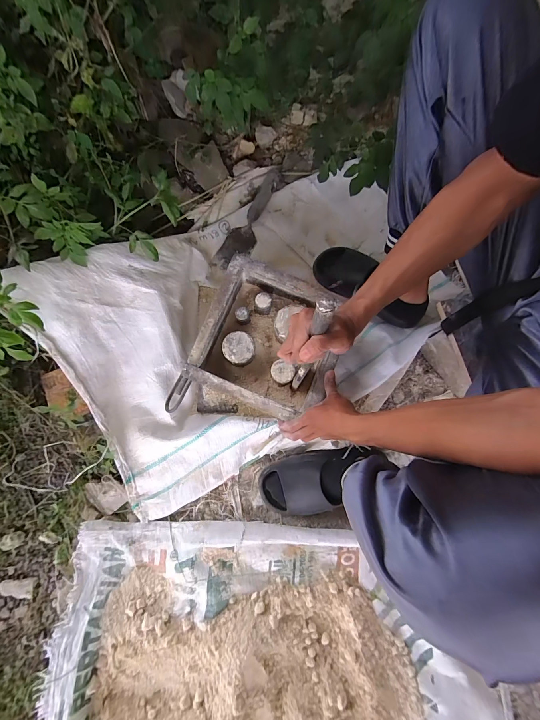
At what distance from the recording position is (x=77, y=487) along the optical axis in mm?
615

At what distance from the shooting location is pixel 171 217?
543 millimetres

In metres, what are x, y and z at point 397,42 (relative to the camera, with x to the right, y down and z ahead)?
(0.264, -0.659, 0.648)

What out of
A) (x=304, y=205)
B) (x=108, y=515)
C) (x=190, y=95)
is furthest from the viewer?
(x=304, y=205)

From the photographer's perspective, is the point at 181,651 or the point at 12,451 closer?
the point at 181,651

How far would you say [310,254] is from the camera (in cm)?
72.6

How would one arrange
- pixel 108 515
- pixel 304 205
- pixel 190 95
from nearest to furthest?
pixel 190 95, pixel 108 515, pixel 304 205

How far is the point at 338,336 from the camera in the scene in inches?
14.30

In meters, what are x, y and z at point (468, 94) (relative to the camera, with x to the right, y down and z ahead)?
(0.223, -0.298, 0.350)

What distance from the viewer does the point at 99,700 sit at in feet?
1.805

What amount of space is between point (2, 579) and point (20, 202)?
0.687m

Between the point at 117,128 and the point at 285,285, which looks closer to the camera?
the point at 285,285

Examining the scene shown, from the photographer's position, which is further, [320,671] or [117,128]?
[117,128]

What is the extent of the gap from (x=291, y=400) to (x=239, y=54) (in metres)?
0.592

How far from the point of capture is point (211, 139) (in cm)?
70.1

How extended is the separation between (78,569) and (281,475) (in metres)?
0.432

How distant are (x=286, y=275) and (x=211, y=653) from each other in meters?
0.686

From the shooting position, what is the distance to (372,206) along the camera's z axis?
2.360 feet

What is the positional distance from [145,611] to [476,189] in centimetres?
83.8

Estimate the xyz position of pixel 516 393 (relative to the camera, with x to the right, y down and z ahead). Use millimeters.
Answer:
(194, 26, 245)

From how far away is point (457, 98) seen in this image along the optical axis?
1.176 feet

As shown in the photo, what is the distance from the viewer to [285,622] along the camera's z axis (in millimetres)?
560

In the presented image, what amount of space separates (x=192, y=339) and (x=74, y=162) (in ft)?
1.243
